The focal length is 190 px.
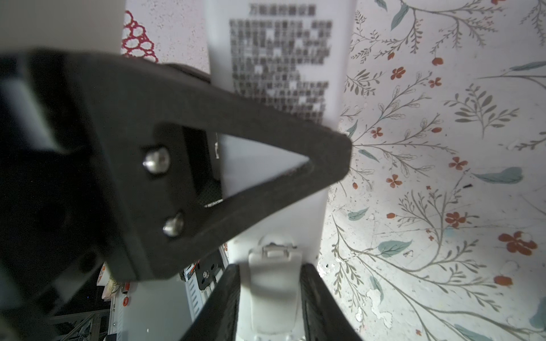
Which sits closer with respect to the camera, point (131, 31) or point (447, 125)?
point (447, 125)

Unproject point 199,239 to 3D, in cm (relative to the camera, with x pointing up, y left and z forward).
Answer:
(-2.4, 2.5, 6.6)

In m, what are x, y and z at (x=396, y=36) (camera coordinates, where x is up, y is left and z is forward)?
(0.167, -0.174, 0.264)

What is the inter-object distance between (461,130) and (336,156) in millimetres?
205

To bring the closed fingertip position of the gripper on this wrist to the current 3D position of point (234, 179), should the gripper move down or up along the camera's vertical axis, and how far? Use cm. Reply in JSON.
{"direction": "up", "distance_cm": 4.5}

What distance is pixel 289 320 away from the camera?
0.344 feet

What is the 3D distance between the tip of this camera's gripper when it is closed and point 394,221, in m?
0.168

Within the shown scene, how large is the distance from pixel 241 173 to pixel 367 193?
199 mm

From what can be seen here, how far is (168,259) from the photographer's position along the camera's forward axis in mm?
63

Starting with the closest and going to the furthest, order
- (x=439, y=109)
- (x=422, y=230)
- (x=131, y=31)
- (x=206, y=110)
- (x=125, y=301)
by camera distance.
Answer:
(x=206, y=110)
(x=422, y=230)
(x=439, y=109)
(x=131, y=31)
(x=125, y=301)

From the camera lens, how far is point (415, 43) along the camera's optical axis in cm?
24.4

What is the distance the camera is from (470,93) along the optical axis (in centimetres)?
19.2

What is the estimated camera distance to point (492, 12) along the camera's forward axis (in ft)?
0.656

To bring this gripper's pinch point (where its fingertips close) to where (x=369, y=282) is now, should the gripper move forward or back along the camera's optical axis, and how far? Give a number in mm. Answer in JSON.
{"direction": "forward", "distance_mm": 104}

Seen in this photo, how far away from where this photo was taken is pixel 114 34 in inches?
3.12

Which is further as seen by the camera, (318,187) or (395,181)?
(395,181)

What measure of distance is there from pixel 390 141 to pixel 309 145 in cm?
21.0

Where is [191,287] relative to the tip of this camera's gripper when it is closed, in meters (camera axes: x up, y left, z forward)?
(-0.186, 0.164, 0.299)

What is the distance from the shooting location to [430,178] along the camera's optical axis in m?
0.192

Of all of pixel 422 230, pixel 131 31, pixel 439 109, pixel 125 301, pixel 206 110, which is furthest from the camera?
pixel 125 301

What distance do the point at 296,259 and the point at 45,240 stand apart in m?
0.082

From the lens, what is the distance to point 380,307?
0.187m

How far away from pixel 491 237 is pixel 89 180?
255mm

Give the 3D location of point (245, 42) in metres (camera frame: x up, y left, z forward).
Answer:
(0.036, 0.008, 0.059)

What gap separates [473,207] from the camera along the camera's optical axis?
16.6cm

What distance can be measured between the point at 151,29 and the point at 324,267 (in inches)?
23.82
